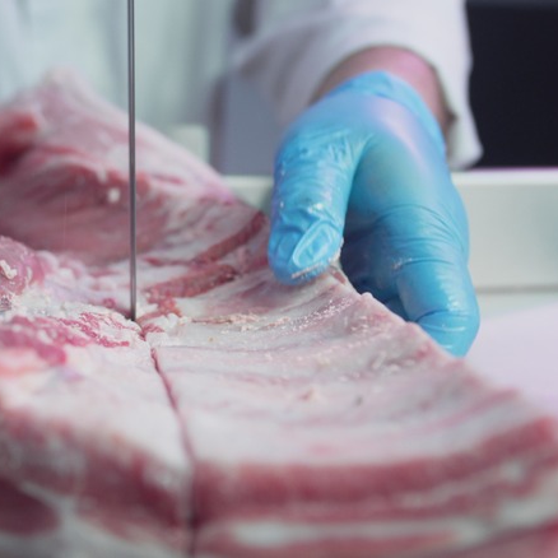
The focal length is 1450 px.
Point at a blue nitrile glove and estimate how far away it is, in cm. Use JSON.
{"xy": [376, 207], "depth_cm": 85.2}
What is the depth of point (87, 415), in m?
0.616
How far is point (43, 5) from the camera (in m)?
1.166
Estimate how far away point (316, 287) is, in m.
0.781
